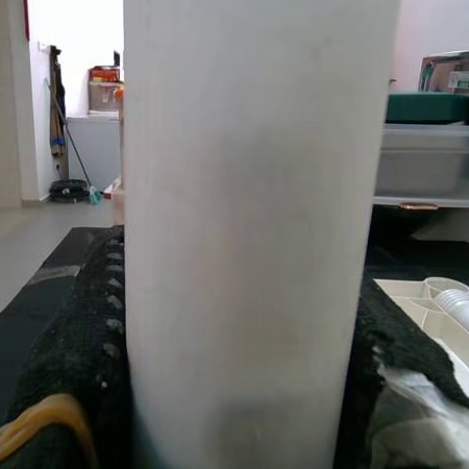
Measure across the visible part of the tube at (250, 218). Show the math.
Actual size ≈ 3.5 cm
Edges: (125, 218), (369, 218)
Size in pixels = 369 - 125 = 244 px
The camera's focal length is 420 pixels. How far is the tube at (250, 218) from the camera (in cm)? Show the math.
Depth = focal length × actual size / size in pixels = 420 × 3.5 / 244 = 6.0 cm
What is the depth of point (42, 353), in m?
0.058
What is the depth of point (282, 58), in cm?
5.4
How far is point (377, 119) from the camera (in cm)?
6.0
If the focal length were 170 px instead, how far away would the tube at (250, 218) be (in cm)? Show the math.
Depth = focal length × actual size / size in pixels = 170 × 3.5 / 244 = 2.4 cm
